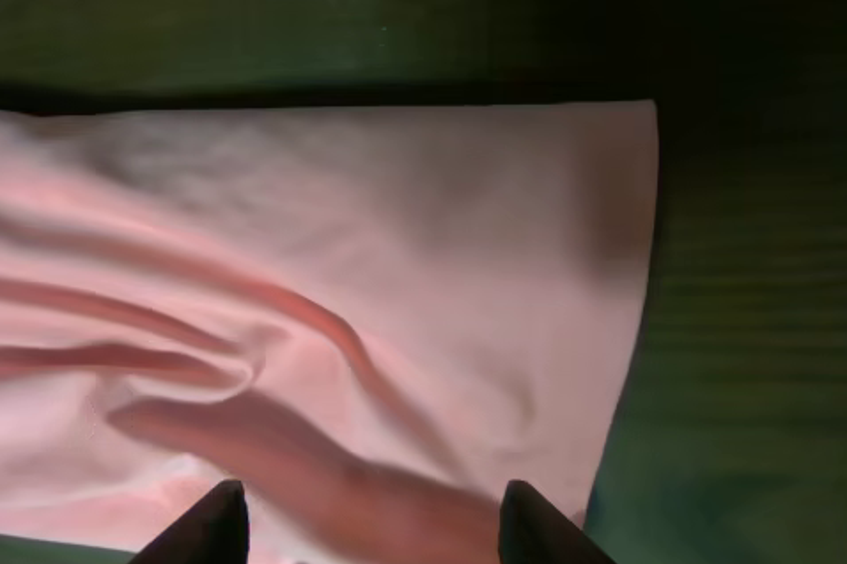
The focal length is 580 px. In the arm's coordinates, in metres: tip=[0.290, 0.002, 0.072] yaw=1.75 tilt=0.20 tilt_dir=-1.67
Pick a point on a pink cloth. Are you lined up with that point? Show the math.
Pink cloth: at (372, 263)
Spot straight below the gripper: (423, 349)
Offset right in the picture ≈ -0.014 m
Offset up in the picture ≈ 0.024 m
Picture right, in the arm's axes = (cos(yaw), sin(yaw)) = (cos(1.75), sin(1.75)) = (-0.178, 0.984)
Picture up, in the arm's axes = (-sin(yaw), cos(yaw)) = (-0.984, -0.178)
Move = offset right * picture right + offset up * picture up = -0.014 * (-0.178, 0.984) + 0.024 * (-0.984, -0.178) = (-0.021, -0.018) m
Target = tip + move = (0.290, 0.002) + (-0.021, -0.018) = (0.269, -0.016) m
Distance to move = sqrt((-0.021)^2 + (-0.018)^2) = 0.028 m
Lined up (within 0.02 m)? 0.028 >= 0.02, so no
